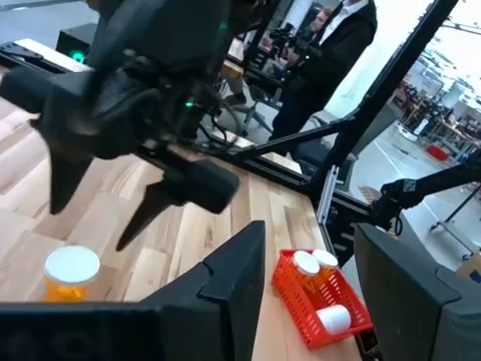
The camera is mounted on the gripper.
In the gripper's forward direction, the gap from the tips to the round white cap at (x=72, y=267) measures 166 mm.
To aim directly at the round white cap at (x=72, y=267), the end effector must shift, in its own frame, down.
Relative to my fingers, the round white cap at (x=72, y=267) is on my left.
